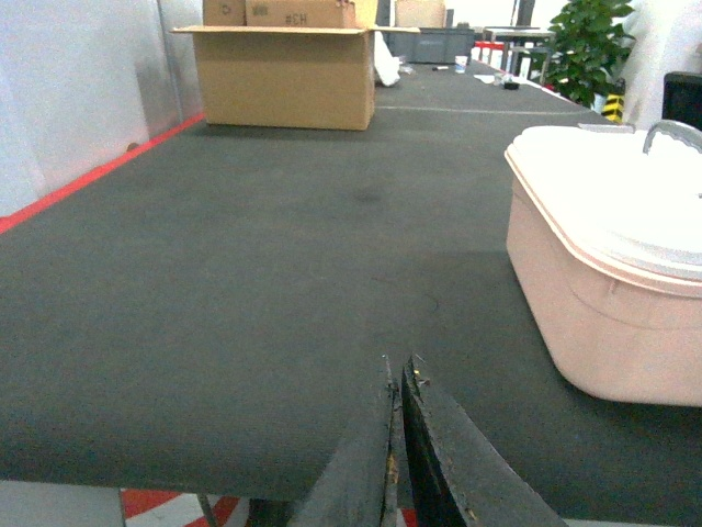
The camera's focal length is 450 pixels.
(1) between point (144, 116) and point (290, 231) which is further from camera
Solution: point (144, 116)
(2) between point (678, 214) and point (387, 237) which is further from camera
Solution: point (387, 237)
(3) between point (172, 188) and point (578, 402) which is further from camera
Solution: point (172, 188)
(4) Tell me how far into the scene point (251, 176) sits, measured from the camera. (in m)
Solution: 0.884
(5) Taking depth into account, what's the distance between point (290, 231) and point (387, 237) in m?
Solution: 0.148
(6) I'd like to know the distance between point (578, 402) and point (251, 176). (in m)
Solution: 0.715
